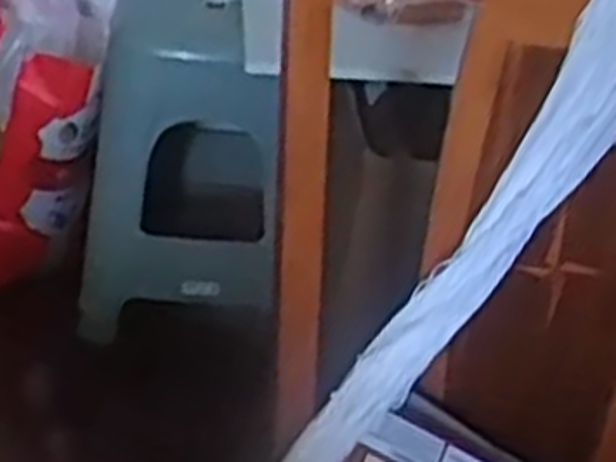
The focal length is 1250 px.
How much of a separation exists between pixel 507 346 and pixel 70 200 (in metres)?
1.208

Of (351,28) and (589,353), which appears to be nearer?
(589,353)

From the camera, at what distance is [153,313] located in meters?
2.164

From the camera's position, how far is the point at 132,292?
84.39 inches

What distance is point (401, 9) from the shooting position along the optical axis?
6.981 ft

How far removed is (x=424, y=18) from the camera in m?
2.160

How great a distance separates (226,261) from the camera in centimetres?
207.6

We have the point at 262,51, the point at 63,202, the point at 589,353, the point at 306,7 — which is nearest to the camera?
the point at 306,7

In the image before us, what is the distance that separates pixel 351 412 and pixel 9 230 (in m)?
1.327

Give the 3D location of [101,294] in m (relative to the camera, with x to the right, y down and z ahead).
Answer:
(-0.359, 0.110, 2.152)

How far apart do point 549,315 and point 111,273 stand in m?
1.219

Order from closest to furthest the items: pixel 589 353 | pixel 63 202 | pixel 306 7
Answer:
1. pixel 306 7
2. pixel 589 353
3. pixel 63 202

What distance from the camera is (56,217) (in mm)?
2123

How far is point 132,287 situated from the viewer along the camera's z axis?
214.0cm

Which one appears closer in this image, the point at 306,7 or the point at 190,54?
the point at 306,7

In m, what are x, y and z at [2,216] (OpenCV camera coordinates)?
(-0.528, -0.026, 2.123)

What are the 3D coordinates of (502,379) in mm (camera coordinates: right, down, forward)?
(160, 123, 1056)

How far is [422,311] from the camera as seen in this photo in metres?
0.955

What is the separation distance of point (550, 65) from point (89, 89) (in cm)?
118.9

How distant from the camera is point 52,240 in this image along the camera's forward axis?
2154 mm

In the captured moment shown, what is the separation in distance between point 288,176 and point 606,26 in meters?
0.258

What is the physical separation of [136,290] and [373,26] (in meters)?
0.602

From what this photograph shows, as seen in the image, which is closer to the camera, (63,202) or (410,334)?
(410,334)
